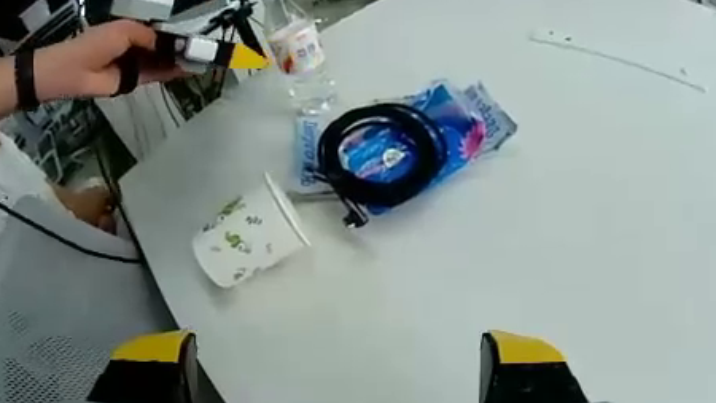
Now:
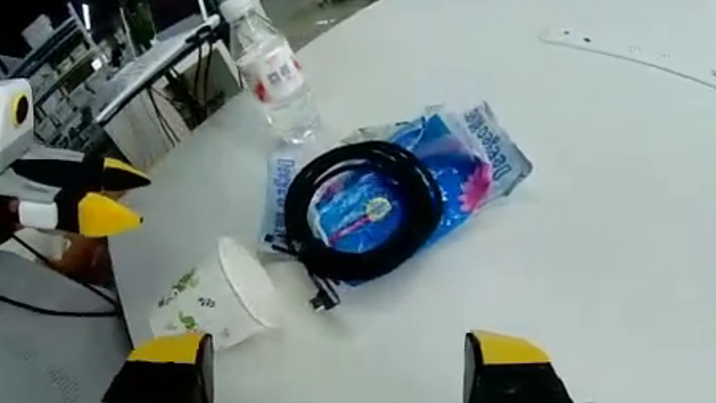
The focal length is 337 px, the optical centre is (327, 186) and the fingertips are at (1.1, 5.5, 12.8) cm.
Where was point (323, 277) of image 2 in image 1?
[353, 201]
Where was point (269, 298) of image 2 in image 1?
[303, 226]
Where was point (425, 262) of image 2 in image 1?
[432, 198]
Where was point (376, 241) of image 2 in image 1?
[392, 179]
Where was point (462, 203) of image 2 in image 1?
[461, 153]
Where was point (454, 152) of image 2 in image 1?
[455, 114]
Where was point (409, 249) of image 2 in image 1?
[420, 185]
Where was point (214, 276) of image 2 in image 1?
[261, 196]
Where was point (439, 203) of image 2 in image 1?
[443, 152]
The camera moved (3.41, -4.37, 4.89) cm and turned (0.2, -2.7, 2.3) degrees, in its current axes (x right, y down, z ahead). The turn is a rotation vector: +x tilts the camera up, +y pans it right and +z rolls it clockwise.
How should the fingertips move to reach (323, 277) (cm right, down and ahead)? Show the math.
Same point in image 1: (353, 201)
Lens distortion: small
Without the rotation = (353, 201) rotated by (-0.2, 2.7, -2.3) degrees = (370, 201)
Parallax in y = 201 - 277 = -76 px
Pixels from centre = 201 - 186 = 15 px
Depth = (focal length × move down - pixels from centre × move ahead) / parallax = (337 × (-4.37) - 15 × 4.89) / (-76) = (-1472.69 - 73.35) / (-76) = -1546.04 / (-76) = 20.3 cm
Right of the camera = (x - centre x) × depth / focal length = (323 - 327) × 20.3 / 337 = -0.2 cm
Down from the camera = (y - centre y) × depth / focal length = (277 - 186) × 20.3 / 337 = 5.5 cm
Offset = (right, down, depth) - fingertips = (-0.2, 5.5, 20.3) - (1.1, 5.5, 12.8) = (-1.3, 0.0, 7.5) cm
Between the fingers? no
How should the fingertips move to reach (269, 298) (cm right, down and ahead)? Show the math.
Same point in image 1: (303, 226)
Lens distortion: too large to triangulate
Depth by eye ≈ 22.3 cm
Right of the camera ≈ -4.0 cm
Down from the camera ≈ 7.8 cm
Offset = (right, down, depth) - fingertips = (-4.0, 7.8, 22.3) - (1.1, 5.5, 12.8) = (-5.1, 2.3, 9.5) cm
Between the fingers? no
